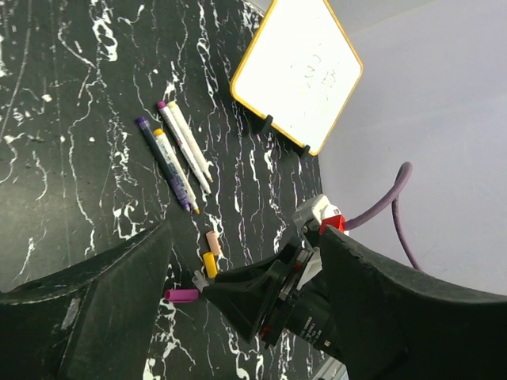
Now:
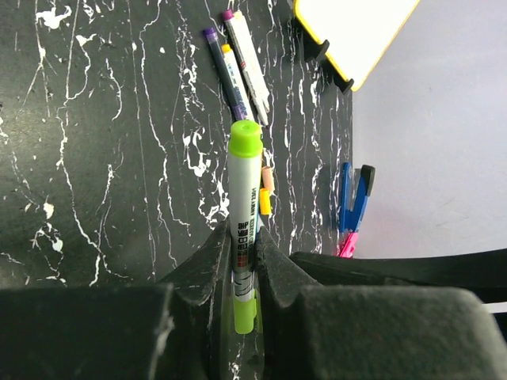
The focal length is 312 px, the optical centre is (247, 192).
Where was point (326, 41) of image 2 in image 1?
[269, 116]
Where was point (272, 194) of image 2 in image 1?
[223, 257]
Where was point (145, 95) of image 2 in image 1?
[72, 177]
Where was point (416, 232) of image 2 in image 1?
hidden
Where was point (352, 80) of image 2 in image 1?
[307, 146]
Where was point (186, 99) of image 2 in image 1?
[117, 177]
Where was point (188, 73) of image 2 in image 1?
[119, 155]
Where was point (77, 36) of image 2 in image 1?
[5, 137]
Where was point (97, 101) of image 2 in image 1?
[21, 186]
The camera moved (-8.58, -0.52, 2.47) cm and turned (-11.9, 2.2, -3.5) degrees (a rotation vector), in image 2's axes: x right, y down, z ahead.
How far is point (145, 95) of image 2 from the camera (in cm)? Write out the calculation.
Same point in image 1: (72, 177)
Lens distortion: small
Without the rotation = (72, 177) rotated by (11.9, -2.2, 3.5) degrees = (52, 97)
Parallax in x = 52 - 145 = -93 px
Pixels from centre = 52 - 247 = -195 px
Depth = (focal length × move right - pixels from centre × move ahead) / parallax = (312 × (-8.58) - (-195) × 2.47) / (-93) = (-2676.96 - (-481.65)) / (-93) = -2195.31 / (-93) = 23.6 cm
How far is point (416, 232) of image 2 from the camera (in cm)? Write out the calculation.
Same point in image 1: hidden, so can't triangulate
Depth by eye ≈ 71.1 cm
